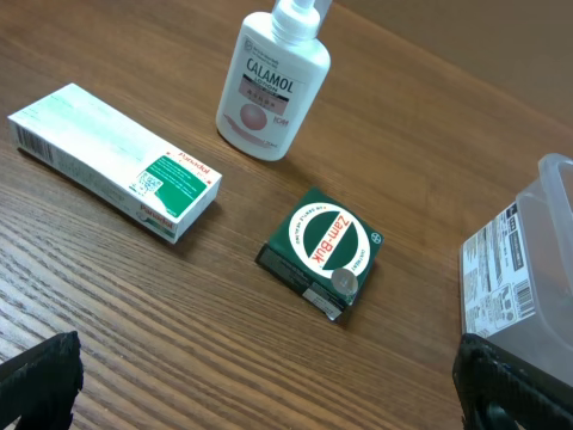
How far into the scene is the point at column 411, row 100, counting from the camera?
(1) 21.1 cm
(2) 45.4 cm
2
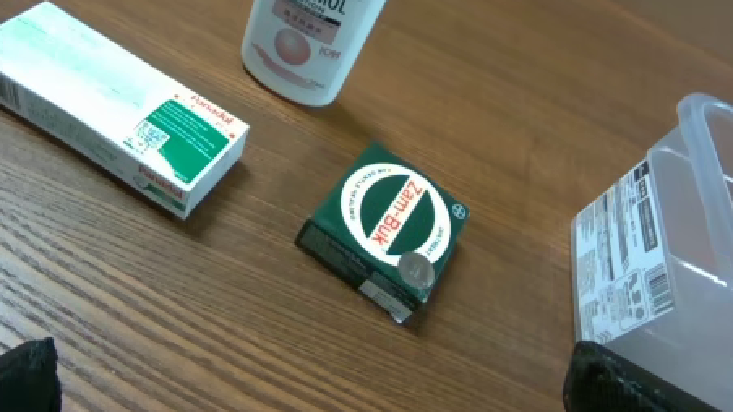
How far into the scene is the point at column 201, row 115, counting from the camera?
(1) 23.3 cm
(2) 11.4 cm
1
